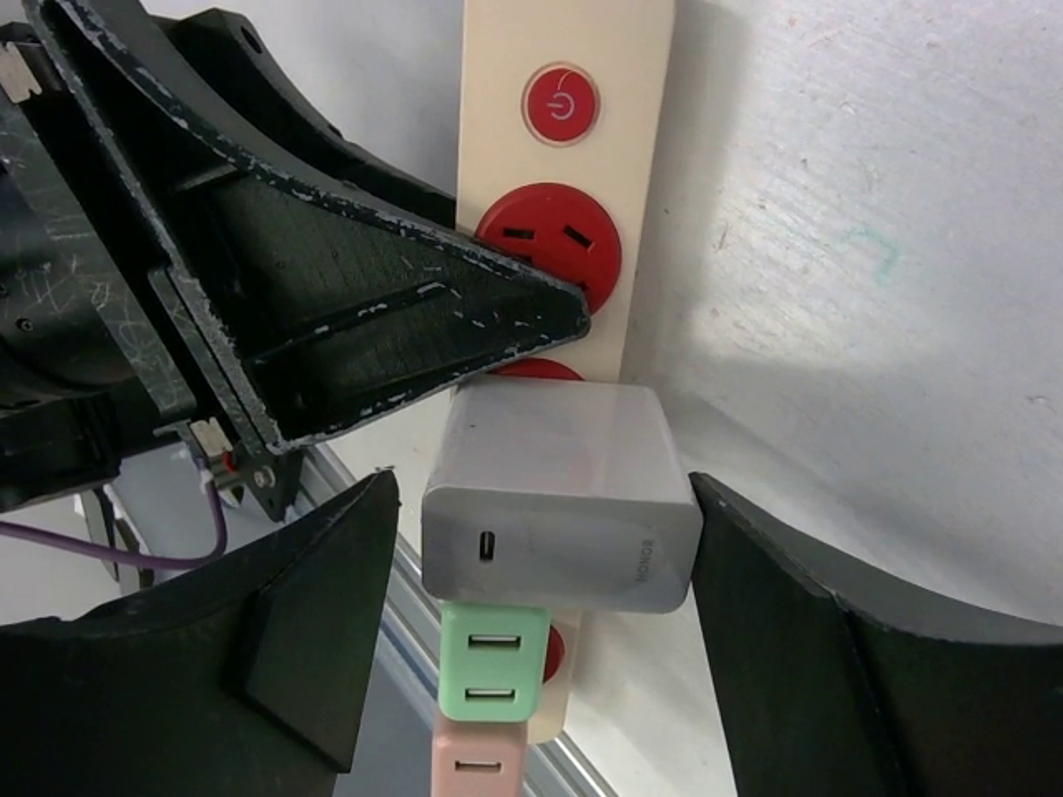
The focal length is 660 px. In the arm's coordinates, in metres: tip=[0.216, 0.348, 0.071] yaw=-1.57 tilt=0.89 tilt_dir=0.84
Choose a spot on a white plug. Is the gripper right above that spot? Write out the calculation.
White plug: at (558, 505)
Spot straight below the gripper: (538, 487)
Gap right in the image: about 0.021 m
Gap up in the image: about 0.009 m (as if seen from straight overhead; perspective puts the point's pixel below the landing spot)
Image right, in the arm's axes = (cos(yaw), sin(yaw)) = (cos(-1.57), sin(-1.57)) = (0.001, -1.000)
Image up, in the arm's axes = (-sin(yaw), cos(yaw)) = (1.000, 0.001)
Move = gap right * image right + gap up * image up = 0.021 * (0.001, -1.000) + 0.009 * (1.000, 0.001) = (0.009, -0.021) m
Goal = tip + move = (0.216, 0.348) + (0.009, -0.021) = (0.225, 0.327) m
Length of the move = sqrt(0.009^2 + (-0.021)^2) = 0.023 m
Lined up (within 0.02 m)? 0.023 >= 0.02, so no
